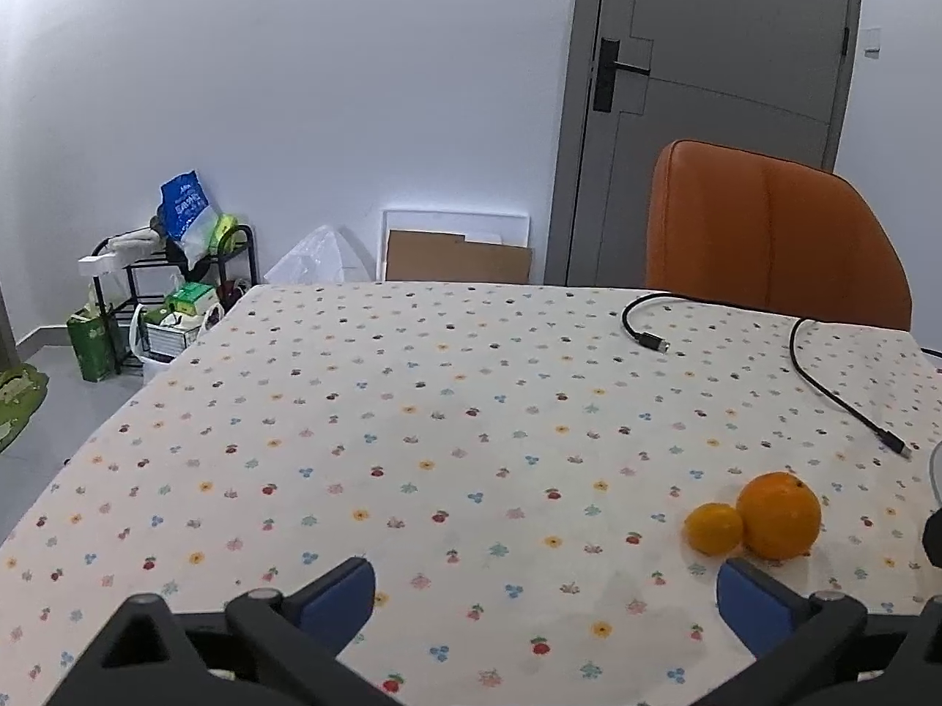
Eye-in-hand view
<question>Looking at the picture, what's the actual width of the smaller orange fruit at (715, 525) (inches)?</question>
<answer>1.1</answer>
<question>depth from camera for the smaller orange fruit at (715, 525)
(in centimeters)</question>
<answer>23.5</answer>
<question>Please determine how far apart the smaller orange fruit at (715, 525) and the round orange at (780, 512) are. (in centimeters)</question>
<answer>3.0</answer>
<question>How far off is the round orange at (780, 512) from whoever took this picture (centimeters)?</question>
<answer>22.7</answer>
